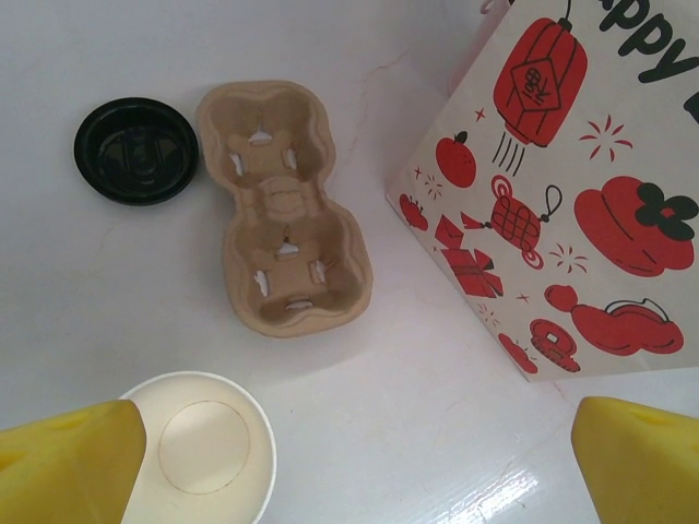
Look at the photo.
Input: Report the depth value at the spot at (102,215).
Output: 33.7 cm
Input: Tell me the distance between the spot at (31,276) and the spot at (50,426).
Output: 29.4 cm
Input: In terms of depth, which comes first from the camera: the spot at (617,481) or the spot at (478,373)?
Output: the spot at (617,481)
